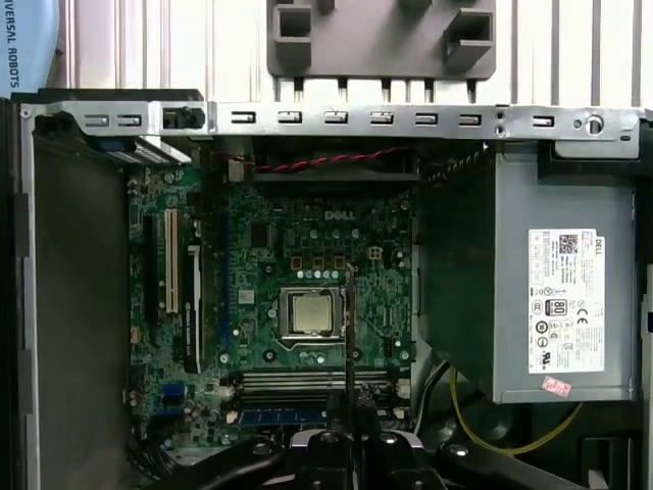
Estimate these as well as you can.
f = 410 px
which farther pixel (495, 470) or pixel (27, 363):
Pixel (27, 363).
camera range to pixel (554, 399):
0.217 m.
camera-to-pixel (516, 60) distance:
0.370 m.
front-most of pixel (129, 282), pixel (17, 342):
Pixel (17, 342).
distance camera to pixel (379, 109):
0.194 m.
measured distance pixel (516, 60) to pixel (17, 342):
0.431 m.
